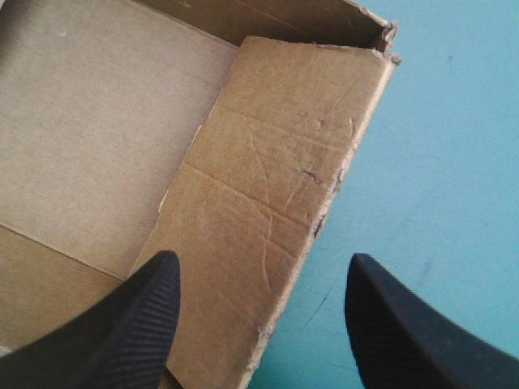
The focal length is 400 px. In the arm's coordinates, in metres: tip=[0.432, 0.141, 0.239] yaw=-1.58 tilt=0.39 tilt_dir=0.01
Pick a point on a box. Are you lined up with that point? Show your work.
Box: at (231, 107)
Where the gripper would land: (262, 252)
Offset right in the picture ≈ -0.020 m
Offset up in the picture ≈ 0.076 m
Picture right, in the arm's axes = (cos(yaw), sin(yaw)) = (cos(-1.58), sin(-1.58)) = (-0.009, -1.000)
Picture up, in the arm's axes = (-sin(yaw), cos(yaw)) = (1.000, -0.009)
Move = offset right × picture right + offset up × picture up = -0.020 × (-0.009, -1.000) + 0.076 × (1.000, -0.009) = (0.076, 0.019) m
Goal = tip + move = (0.432, 0.141) + (0.076, 0.019) = (0.508, 0.160) m
Distance to move = √(0.076² + 0.019²) = 0.078 m
Lined up (within 0.02 m)? 0.078 ≥ 0.02, so no
